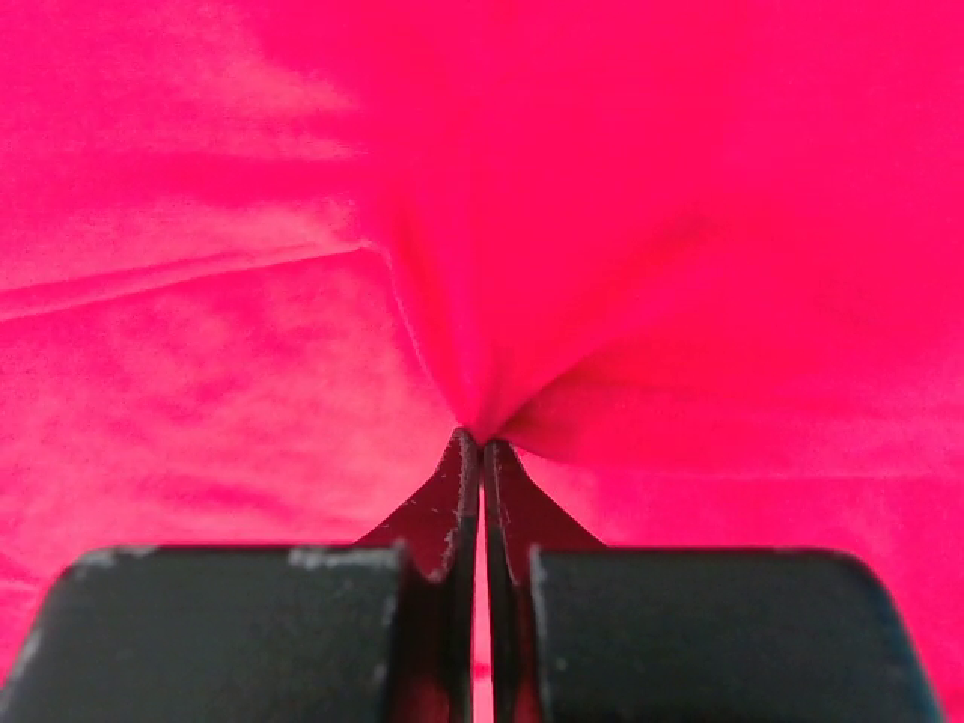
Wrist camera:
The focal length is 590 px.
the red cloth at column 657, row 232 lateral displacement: 0.04 m right
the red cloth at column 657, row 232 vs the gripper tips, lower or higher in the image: higher
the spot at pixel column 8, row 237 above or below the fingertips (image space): above
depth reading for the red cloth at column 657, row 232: 0.15 m
